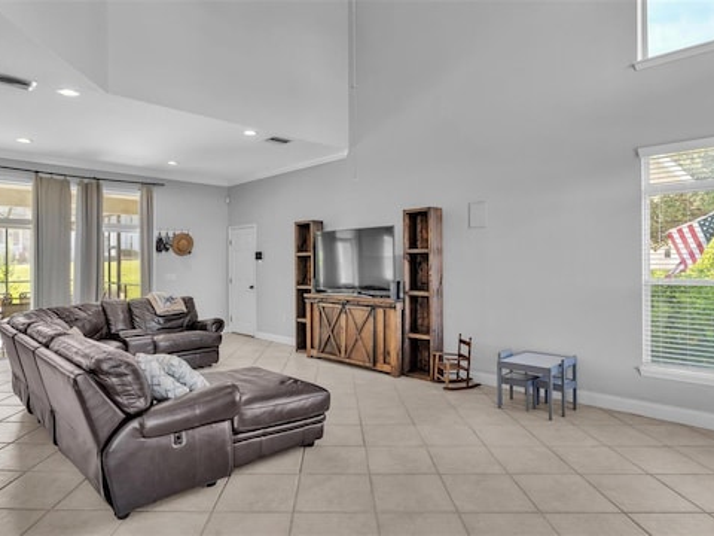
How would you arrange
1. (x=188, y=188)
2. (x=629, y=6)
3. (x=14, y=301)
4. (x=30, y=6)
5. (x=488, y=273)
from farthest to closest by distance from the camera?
1. (x=188, y=188)
2. (x=14, y=301)
3. (x=488, y=273)
4. (x=629, y=6)
5. (x=30, y=6)

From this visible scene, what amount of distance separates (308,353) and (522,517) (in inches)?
171

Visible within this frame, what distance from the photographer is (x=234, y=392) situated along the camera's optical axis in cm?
284

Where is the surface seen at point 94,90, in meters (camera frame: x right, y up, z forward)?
(-2.26, 1.53, 3.96)

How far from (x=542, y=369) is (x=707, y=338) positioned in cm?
123

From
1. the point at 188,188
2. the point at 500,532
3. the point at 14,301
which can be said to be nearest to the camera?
the point at 500,532

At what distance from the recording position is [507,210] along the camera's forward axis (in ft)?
16.5

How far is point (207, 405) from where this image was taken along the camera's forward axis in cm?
271

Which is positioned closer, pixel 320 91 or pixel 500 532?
pixel 500 532

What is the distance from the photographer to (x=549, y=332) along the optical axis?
4.77m

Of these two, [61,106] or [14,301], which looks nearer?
[61,106]

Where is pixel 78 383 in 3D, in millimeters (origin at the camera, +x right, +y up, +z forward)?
(-1483, -613, 2445)

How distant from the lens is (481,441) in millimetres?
3597

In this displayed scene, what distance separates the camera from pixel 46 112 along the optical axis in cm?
455

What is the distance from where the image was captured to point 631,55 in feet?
13.8

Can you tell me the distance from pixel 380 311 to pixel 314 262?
1436 millimetres

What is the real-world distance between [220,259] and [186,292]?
2.88ft

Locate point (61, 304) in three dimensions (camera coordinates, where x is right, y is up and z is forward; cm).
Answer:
(-416, -51, 646)

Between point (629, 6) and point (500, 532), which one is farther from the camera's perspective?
point (629, 6)

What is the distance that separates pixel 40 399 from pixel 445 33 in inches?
210

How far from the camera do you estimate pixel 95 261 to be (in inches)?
266

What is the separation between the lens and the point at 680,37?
402 cm

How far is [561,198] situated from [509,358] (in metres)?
1.57
